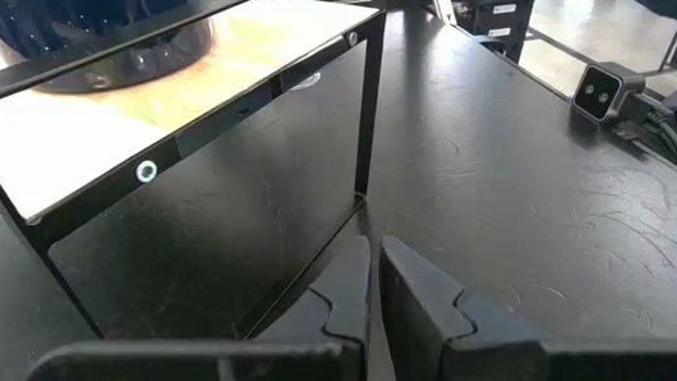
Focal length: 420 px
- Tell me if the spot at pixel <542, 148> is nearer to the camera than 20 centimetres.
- No
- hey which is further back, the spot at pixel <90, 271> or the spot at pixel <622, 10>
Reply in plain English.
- The spot at pixel <622, 10> is the farther one.
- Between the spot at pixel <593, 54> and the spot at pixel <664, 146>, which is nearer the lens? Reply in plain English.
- That would be the spot at pixel <664, 146>.
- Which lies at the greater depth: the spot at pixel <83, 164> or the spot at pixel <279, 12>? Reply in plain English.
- The spot at pixel <279, 12>, I'd say.
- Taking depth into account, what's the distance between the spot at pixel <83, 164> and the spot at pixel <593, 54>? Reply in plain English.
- approx 340.7 centimetres
